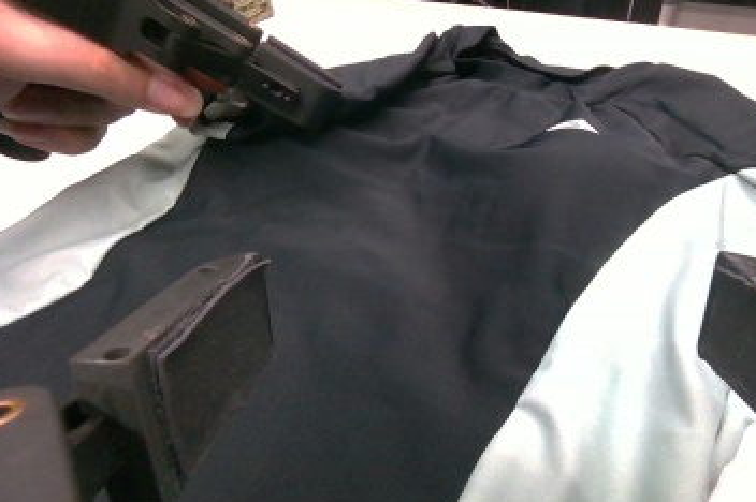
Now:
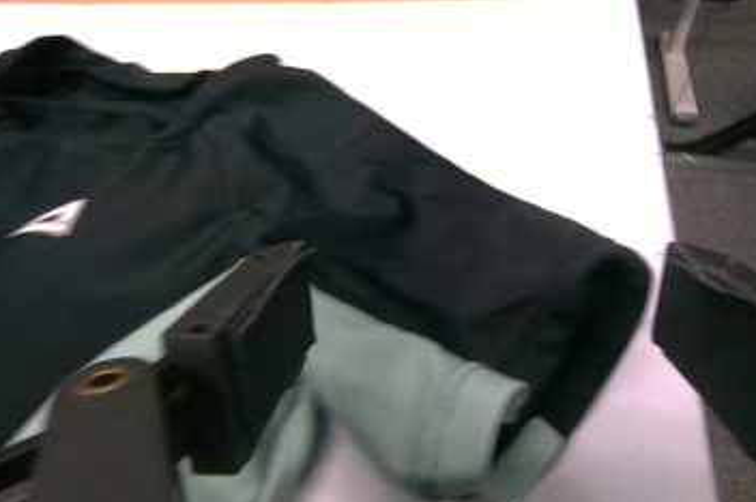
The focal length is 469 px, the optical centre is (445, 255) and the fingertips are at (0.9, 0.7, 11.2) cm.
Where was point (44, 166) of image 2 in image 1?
[507, 105]
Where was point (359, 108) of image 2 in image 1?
out of view
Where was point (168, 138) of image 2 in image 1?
[586, 104]
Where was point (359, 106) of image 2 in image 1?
out of view
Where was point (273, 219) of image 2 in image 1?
[719, 163]
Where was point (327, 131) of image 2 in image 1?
[730, 118]
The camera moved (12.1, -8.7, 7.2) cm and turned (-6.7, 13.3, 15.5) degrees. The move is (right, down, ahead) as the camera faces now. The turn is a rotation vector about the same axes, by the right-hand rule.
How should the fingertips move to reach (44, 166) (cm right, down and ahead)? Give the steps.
Same point in image 1: (507, 105)
Lens distortion: small
Corrected for the turn = (507, 105) rotated by (6.7, -13.3, -15.5) degrees = (347, 44)
Disparity in x = 347 − 44 = 303 px
Pixels from centre = 347 − 445 = -98 px
Depth = (focal length × move right − pixels from centre × move ahead) / disparity = (469 × 12.1 − (-98) × 7.2) / 303 = (5674.9 − (-705.6)) / 303 = 6380.5 / 303 = 21.1 cm
Right of the camera ≈ -18.3 cm
Down from the camera ≈ -4.1 cm
Offset = (right, down, depth) − fingertips = (-18.3, -4.1, 21.1) − (0.9, 0.7, 11.2) = (-19.2, -4.8, 9.9) cm
Would closing now pinch that exact spot? no
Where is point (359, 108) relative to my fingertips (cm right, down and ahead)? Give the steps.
Same point in image 1: out of view, so can't triangulate
Depth by eye ≈ 21.0 cm
Right of the camera = (x − centre x) × depth / focal length = (359 − 445) × 21.0 / 469 = -3.9 cm
Down from the camera = (y − centre y) × depth / focal length = (108 − 255) × 21.0 / 469 = -6.6 cm
Offset = (right, down, depth) − fingertips = (-3.9, -6.6, 21.0) − (0.9, 0.7, 11.2) = (-4.8, -7.3, 9.8) cm
Would closing now pinch that exact spot? no
